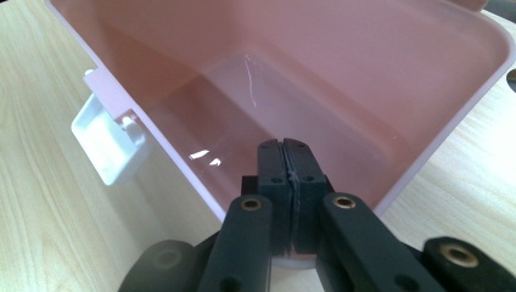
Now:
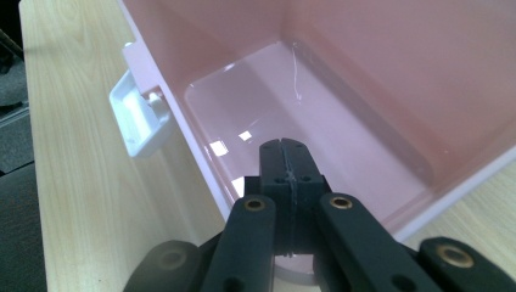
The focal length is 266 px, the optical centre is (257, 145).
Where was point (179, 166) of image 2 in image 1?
[112, 213]
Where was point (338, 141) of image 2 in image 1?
hidden
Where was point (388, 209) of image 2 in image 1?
hidden
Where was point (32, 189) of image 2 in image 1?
out of view
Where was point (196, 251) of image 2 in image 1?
on the gripper
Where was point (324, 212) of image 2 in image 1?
on the gripper
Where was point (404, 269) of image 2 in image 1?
on the gripper
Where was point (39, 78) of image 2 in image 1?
out of view
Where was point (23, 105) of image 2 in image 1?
out of view
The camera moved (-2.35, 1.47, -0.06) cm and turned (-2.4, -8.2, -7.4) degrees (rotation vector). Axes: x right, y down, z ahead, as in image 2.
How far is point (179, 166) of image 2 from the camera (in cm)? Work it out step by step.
In image 1: (112, 213)
Lens distortion: small
Corrected for the turn = (112, 213) rotated by (2.4, 8.2, 7.4) degrees = (153, 182)
Shift in x = 153 - 179 = -26 px
Pixels from centre = 153 - 257 = -104 px
Depth = (focal length * move right - pixels from centre * move ahead) / shift = (266 * (-2.35) - (-104) * (-0.06)) / (-26) = (-625.1 - 6.24) / (-26) = -631.34 / (-26) = 24.3 cm
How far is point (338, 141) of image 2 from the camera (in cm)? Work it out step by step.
In image 1: hidden, so can't triangulate
Depth by eye: about 22.7 cm
